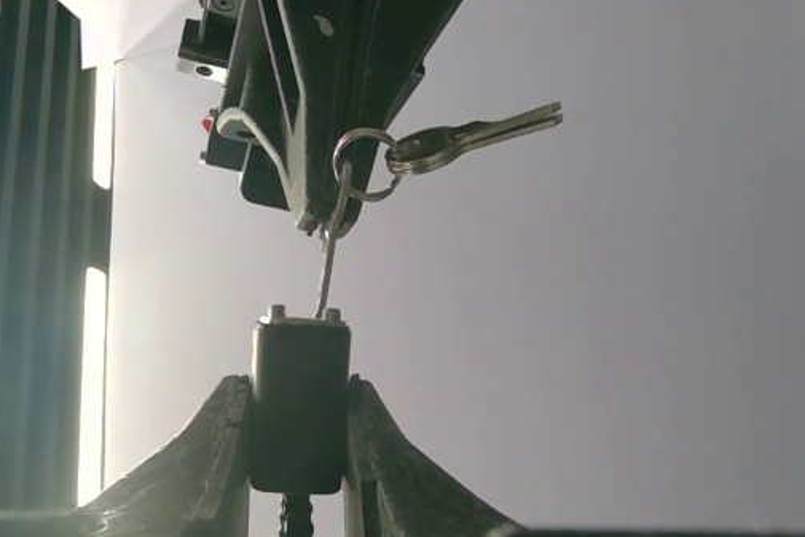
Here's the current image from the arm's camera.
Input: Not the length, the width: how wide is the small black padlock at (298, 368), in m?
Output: Maybe 0.017 meters.
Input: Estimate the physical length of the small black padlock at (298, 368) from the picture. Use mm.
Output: Probably 31 millimeters.
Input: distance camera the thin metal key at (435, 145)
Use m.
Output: I'd estimate 0.145 meters.
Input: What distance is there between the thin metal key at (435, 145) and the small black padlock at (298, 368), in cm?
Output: roughly 5.6 centimeters
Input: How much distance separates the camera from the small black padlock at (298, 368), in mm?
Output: I'd say 128 millimeters.
